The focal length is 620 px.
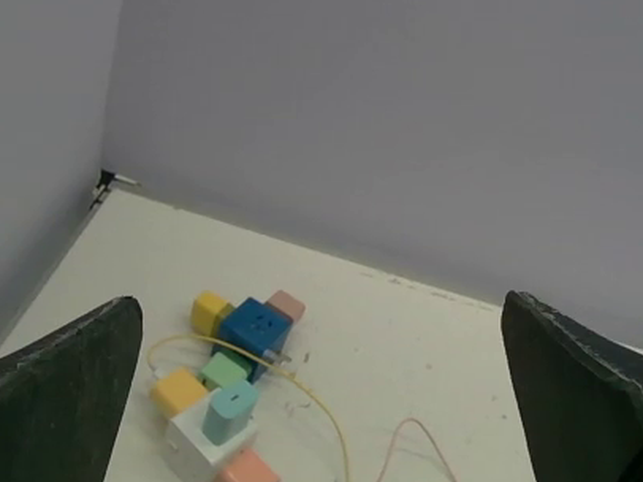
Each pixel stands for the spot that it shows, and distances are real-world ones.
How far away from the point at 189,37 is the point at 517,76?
1.362 ft

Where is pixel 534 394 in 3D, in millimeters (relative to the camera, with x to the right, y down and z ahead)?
(43, 31, 125)

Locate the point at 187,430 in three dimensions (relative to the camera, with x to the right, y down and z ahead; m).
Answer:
(-0.117, 0.165, 0.561)

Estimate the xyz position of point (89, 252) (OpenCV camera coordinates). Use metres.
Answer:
(-0.281, 0.013, 0.767)

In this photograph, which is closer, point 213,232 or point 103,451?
point 103,451

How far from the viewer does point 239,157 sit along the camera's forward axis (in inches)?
34.24

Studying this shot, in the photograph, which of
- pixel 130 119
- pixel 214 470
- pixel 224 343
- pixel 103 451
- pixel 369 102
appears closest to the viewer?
pixel 103 451

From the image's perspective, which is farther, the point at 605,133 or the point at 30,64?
the point at 605,133

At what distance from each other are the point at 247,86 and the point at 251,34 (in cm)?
7.1

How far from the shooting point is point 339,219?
913 millimetres

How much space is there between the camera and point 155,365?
2.215 feet

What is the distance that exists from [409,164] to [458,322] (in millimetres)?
235

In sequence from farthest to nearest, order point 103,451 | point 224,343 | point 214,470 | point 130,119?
point 130,119
point 224,343
point 214,470
point 103,451

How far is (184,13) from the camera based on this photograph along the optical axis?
75.4cm

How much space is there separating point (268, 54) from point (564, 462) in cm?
72.6

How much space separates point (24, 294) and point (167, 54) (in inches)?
13.21

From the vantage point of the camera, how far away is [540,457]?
0.400 ft

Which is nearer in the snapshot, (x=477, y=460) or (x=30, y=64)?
(x=30, y=64)

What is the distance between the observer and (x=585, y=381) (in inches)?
3.86

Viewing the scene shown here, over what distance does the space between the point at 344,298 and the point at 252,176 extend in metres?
0.22

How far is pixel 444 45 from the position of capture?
736 mm

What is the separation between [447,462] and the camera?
0.69 meters

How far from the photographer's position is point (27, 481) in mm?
100
